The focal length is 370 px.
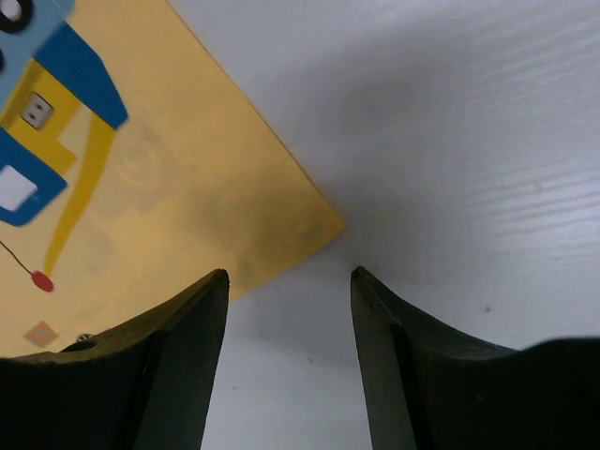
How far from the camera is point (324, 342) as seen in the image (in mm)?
175

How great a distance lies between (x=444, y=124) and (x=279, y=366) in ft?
0.46

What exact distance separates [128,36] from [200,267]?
98mm

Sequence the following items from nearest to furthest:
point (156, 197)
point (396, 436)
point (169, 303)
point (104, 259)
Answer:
point (396, 436) < point (169, 303) < point (156, 197) < point (104, 259)

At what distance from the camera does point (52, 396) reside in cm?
4.9

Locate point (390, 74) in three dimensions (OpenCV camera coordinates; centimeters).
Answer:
(2.8, -4.8, 11.5)

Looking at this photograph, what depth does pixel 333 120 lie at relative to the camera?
127 millimetres

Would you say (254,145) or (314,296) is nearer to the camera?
(254,145)

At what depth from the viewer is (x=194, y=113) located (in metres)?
0.14

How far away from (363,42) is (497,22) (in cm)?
3.7

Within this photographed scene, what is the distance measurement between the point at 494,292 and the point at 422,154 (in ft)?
0.20

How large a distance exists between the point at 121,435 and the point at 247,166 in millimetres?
98

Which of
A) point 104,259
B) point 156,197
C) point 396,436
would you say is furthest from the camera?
point 104,259

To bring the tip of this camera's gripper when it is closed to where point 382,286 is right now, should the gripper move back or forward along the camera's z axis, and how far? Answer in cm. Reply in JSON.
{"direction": "back", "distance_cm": 2.9}

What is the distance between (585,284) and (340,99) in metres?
0.11

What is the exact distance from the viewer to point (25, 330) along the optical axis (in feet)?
0.80

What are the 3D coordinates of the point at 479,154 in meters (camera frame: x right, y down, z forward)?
(0.057, -0.024, 0.119)

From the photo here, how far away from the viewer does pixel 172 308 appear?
0.10 metres

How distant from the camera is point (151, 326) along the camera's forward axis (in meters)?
0.09

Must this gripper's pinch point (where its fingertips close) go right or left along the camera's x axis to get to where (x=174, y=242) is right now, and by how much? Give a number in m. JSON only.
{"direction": "left", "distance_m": 0.053}

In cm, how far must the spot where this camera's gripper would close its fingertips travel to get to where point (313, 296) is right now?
2.2

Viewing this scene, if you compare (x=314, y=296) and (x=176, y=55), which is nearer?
(x=176, y=55)

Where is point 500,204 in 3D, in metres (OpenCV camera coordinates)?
(0.067, -0.008, 0.125)

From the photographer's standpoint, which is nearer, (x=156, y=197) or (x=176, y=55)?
(x=176, y=55)

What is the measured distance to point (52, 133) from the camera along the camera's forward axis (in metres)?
0.16

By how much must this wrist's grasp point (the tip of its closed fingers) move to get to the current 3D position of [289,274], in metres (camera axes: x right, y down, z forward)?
(0.000, 0.001, 0.013)

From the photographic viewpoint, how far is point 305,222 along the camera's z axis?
0.15 m
